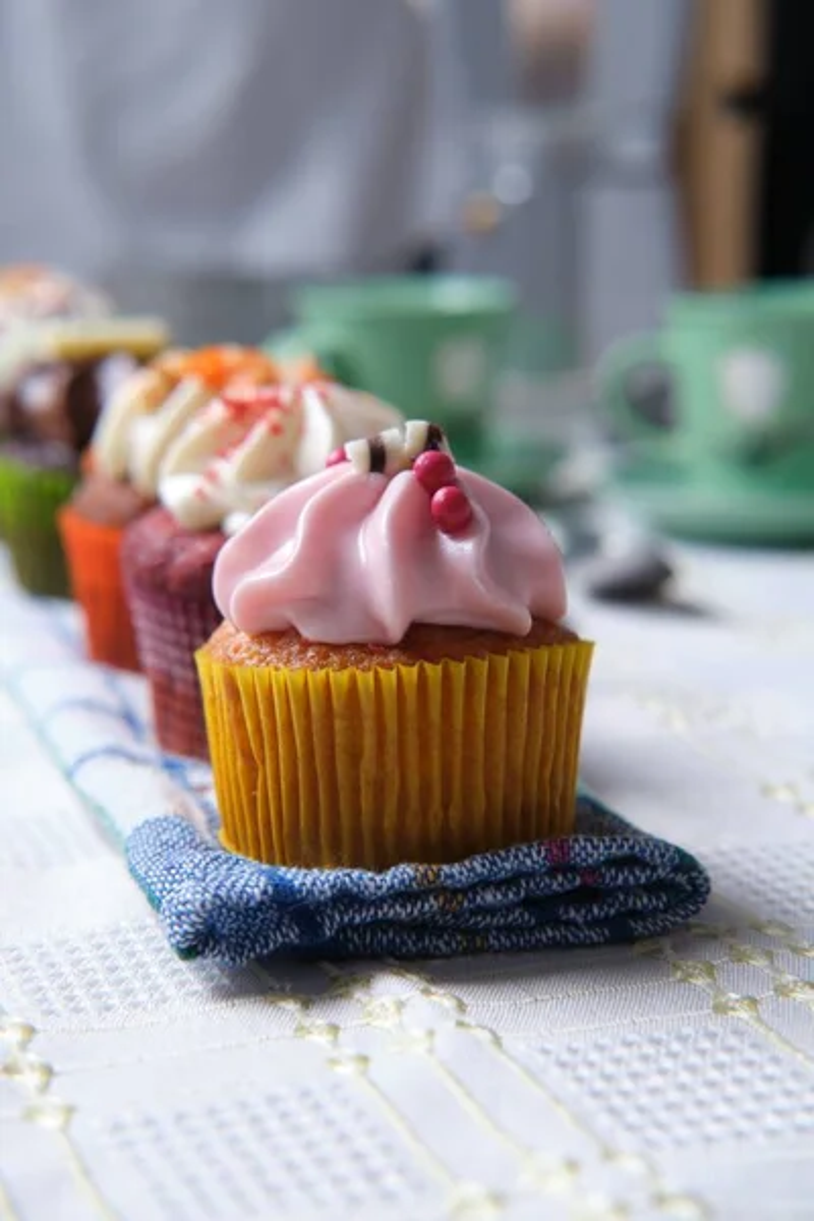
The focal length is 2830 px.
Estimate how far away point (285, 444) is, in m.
0.620
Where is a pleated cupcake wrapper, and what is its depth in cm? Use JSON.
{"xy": [393, 756], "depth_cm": 53.0}
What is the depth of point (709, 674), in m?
0.692
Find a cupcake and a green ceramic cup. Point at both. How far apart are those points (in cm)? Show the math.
Cupcake: pixel (393, 666), depth: about 52.6 cm
Green ceramic cup: pixel (412, 344), depth: about 87.9 cm
Gap in the image plane: about 9.3 cm
Depth gap = 87.9 - 52.6 = 35.3 cm
Straight-line distance = sqrt(gap in the image plane^2 + depth gap^2) = sqrt(9.3^2 + 35.3^2) = 36.5 cm
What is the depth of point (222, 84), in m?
1.155
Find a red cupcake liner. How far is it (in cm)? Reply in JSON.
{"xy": [173, 662], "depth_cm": 62.4}
